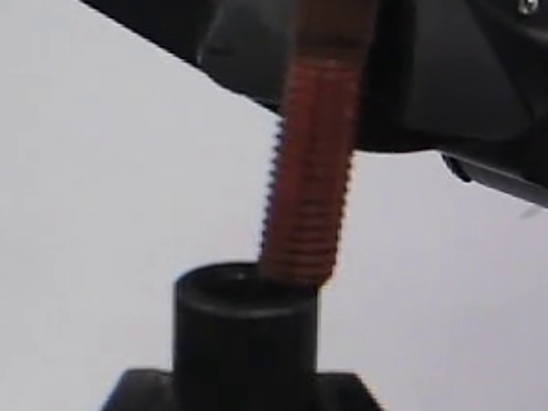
what's the real distance pixel column 165, row 146 to pixel column 4, row 408
Answer in mm. No need to be exact. Tell me briefly.
Answer:
My estimate is 244 millimetres.
Tell me the distance from the camera to pixel column 165, row 146. Answer in mm. No need to be exact. Tell me briefly.
Answer:
I'd estimate 615 millimetres.
Estimate depth: pixel column 168, row 234. Answer in mm. No need to be exact. Tell me briefly.
Answer:
633 millimetres or so.
In this image, is pixel column 56, row 349 over 1700 millimetres away from the camera? (yes/no)
Answer:
No
Give the 3D distance separating pixel column 168, row 234 and pixel column 148, row 128. Answer in mm. No need to be exact. Tell me briefly.
Answer:
Roughly 77 millimetres.
